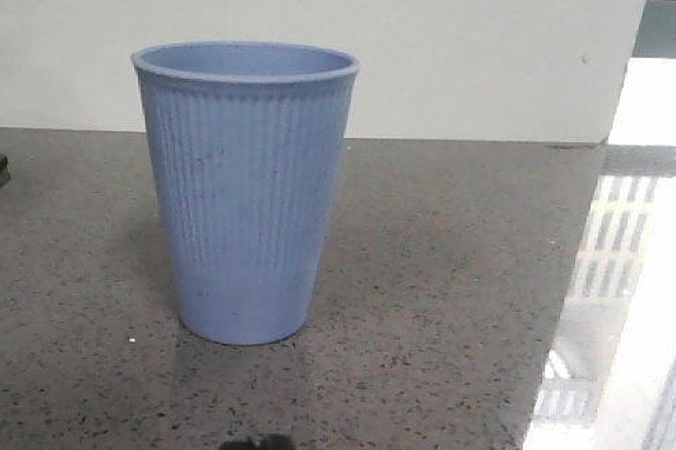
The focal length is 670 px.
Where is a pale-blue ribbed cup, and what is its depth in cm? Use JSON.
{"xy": [244, 196], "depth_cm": 23.5}
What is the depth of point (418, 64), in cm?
53.1
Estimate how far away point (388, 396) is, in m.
0.248
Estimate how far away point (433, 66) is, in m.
0.532
